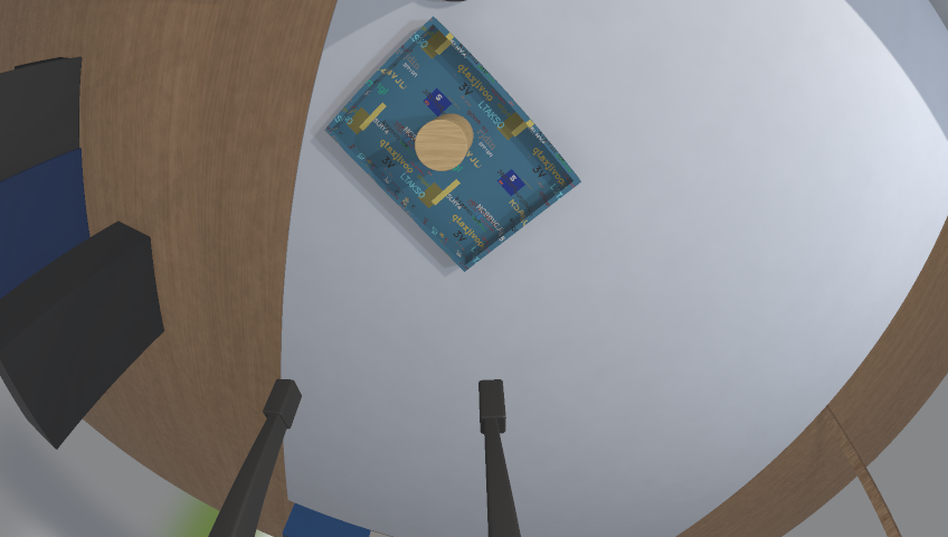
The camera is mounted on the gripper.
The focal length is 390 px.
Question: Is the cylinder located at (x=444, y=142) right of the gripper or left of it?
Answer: Right.

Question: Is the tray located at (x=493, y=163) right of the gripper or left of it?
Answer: Right.

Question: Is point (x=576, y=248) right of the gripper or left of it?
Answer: Right.

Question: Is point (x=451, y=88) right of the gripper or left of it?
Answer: Right.

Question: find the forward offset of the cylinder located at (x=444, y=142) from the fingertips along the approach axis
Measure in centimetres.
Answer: 28 centimetres.

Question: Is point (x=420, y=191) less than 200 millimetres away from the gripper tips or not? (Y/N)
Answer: N.

